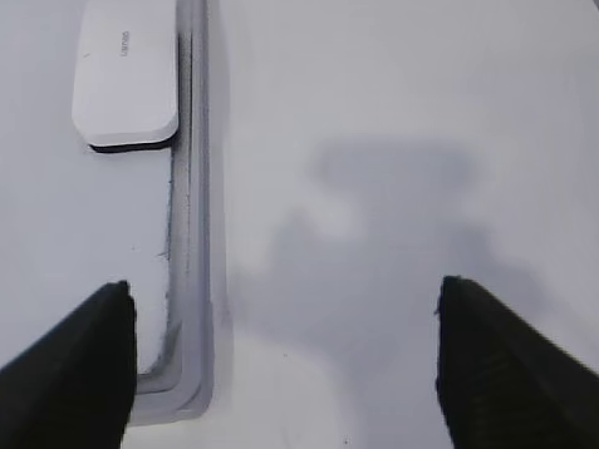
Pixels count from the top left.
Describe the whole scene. A flat white panel with a grey raised border lies at the left on a pale, glossy table, with a white rounded block resting on it. The rest of the table is mostly bare, with soft shadows or reflections. Two dark gripper fingers reach in from the lower corners.
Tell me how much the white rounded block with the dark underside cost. I can't tell its price from the photo.
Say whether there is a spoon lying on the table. No, there is no spoon in view.
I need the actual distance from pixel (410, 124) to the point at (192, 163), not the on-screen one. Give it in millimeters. 144 millimeters
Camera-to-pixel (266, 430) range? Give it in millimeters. 297 millimeters
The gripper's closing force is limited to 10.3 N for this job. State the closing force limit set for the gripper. The closing force limit is 10.3 N.
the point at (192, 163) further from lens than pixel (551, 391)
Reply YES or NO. YES
